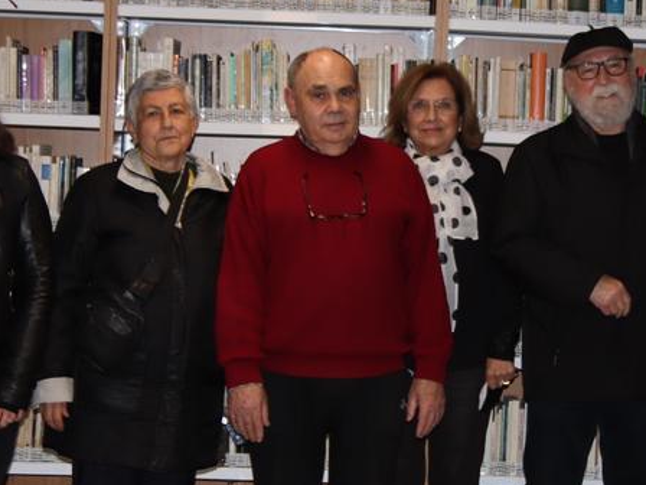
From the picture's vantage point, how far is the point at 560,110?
4640 millimetres

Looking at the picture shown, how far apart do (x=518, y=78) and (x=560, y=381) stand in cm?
147

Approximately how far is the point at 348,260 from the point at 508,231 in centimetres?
60

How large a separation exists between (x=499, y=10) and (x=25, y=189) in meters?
1.92

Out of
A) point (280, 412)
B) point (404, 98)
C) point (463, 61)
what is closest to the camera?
point (280, 412)

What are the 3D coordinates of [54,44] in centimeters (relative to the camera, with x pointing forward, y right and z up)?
(486, -98, 73)

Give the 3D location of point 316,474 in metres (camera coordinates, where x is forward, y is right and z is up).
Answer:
(3.32, -0.01, -0.58)

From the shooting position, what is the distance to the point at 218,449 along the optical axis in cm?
351

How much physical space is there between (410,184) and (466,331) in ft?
1.97

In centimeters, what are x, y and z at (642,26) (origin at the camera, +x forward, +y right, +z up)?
(456, 114, 77)

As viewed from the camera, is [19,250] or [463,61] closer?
[19,250]

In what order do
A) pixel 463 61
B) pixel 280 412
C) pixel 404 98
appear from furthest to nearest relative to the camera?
pixel 463 61, pixel 404 98, pixel 280 412

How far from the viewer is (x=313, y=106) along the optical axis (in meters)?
3.21

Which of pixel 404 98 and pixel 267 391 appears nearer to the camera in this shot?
pixel 267 391

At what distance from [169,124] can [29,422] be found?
1646 millimetres

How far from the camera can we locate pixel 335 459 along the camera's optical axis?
3.32 m

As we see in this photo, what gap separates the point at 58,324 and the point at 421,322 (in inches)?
36.6

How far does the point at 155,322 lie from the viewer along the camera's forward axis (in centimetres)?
335

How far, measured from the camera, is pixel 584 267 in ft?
11.3

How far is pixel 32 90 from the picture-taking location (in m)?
4.63

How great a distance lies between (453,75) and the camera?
3900mm

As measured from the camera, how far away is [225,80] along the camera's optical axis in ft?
15.3

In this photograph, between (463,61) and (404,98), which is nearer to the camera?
(404,98)
